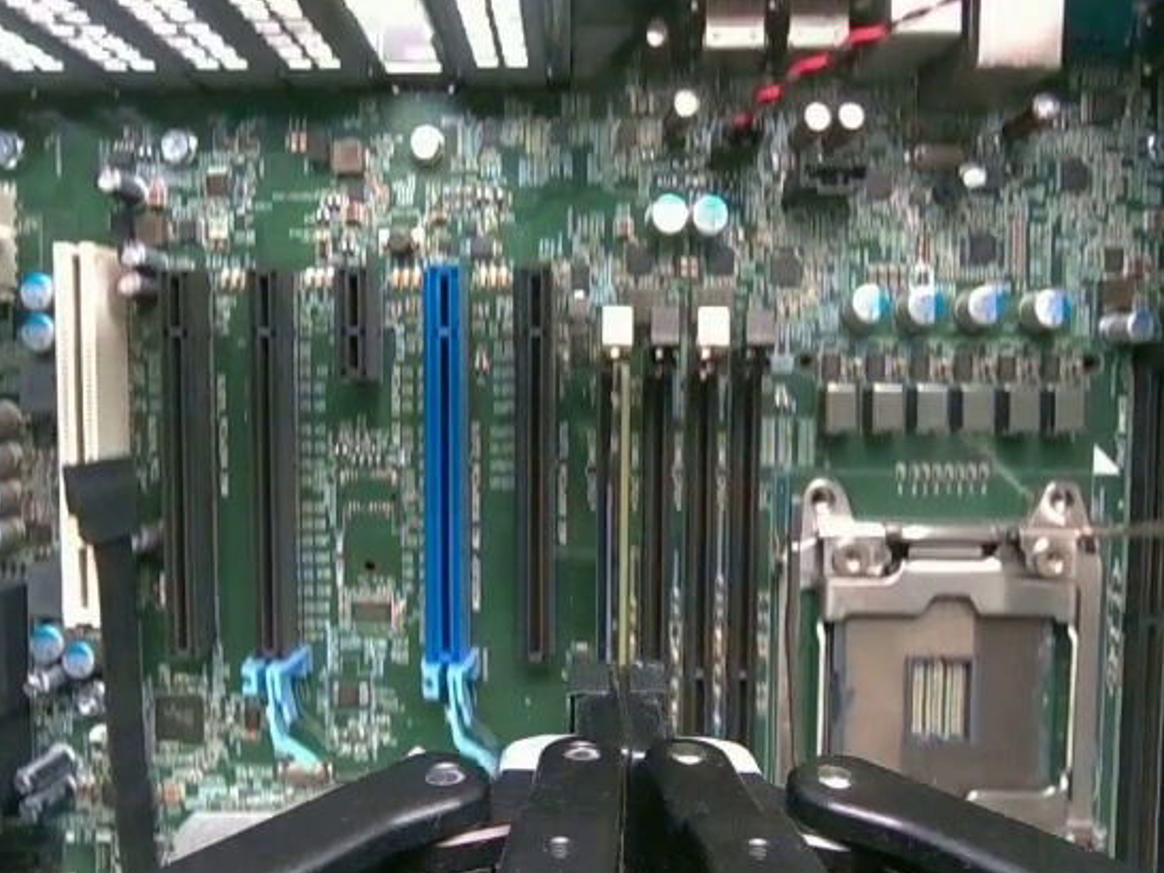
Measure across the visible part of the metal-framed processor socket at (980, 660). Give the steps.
Physical span: about 6.8 cm
Edge pixels: (815, 659), (1100, 662)
Apparent span = sqrt((1100 - 815)^2 + (662 - 659)^2) = 285 px
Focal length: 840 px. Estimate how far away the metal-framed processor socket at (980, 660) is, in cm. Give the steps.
Depth = focal length * physical span / apparent span = 840 * 6.8 / 285 = 20.0 cm
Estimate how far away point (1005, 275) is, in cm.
19.5
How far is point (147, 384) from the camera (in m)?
0.200
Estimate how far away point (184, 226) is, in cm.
19.7
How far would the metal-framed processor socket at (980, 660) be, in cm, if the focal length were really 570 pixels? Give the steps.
Depth = focal length * physical span / apparent span = 570 * 6.8 / 285 = 13.6 cm
